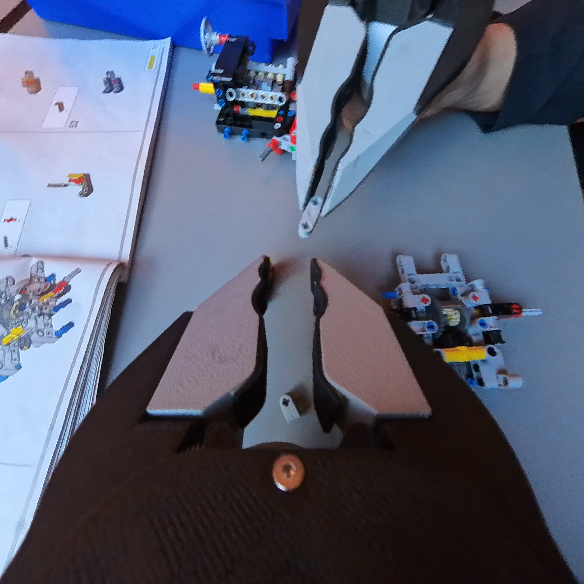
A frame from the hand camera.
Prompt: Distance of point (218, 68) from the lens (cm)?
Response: About 19.5 centimetres from the camera.

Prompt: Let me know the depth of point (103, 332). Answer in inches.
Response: The depth is 6.5 inches.

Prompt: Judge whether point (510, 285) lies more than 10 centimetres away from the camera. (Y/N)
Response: Y

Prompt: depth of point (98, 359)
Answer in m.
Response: It's about 0.162 metres away.

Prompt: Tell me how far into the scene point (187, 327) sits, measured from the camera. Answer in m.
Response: It's about 0.088 metres away.

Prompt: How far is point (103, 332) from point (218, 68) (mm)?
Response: Estimated: 203 millimetres.

